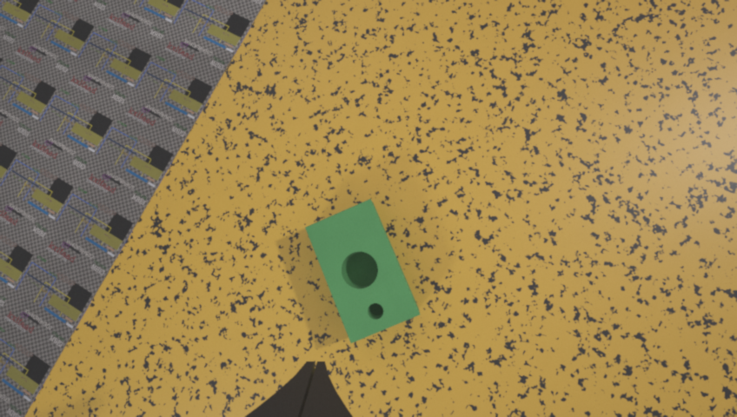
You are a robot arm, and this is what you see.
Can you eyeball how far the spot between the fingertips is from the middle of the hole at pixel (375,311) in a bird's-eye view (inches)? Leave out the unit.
0.3

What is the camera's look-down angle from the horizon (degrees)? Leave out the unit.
81

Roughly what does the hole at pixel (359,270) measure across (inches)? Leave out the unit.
0.9

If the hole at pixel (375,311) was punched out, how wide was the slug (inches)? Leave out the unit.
0.4

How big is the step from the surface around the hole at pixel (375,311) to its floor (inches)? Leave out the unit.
0.5

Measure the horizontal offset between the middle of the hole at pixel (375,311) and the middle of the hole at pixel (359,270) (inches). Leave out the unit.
1.1

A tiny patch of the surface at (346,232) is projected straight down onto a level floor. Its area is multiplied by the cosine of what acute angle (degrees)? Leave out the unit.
0

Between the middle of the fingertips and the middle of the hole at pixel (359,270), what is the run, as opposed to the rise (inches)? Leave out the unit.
1.0

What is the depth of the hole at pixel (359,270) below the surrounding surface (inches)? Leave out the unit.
0.8

